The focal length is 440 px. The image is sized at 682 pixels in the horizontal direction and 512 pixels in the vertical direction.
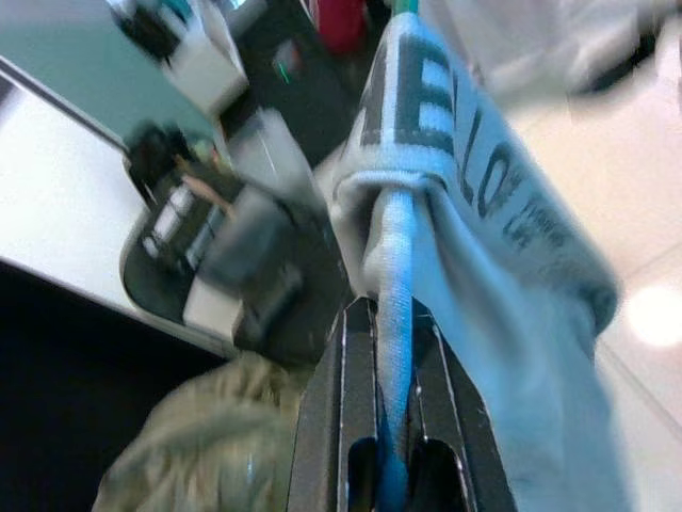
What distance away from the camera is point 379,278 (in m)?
0.09

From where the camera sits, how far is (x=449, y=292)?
4.91 inches

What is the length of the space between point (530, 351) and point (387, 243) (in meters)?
0.09

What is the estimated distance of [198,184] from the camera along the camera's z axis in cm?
107.8

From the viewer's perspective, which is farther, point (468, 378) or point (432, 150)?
point (432, 150)

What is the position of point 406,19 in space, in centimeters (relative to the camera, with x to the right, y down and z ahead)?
(1.7, -6.3, 11.4)

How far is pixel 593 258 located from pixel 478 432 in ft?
0.57

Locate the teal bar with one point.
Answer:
(405, 5)

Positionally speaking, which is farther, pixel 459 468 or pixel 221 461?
pixel 221 461

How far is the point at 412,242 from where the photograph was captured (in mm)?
93

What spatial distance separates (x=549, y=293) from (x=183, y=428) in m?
0.87

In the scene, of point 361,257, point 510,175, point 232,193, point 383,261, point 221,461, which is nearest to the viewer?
point 383,261

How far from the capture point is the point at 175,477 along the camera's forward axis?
0.85 metres

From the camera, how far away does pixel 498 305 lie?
5.37 inches

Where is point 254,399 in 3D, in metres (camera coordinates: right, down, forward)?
(-0.199, 0.326, 0.966)

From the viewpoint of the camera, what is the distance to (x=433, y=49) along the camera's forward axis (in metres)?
0.11

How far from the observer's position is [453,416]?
6.9 cm
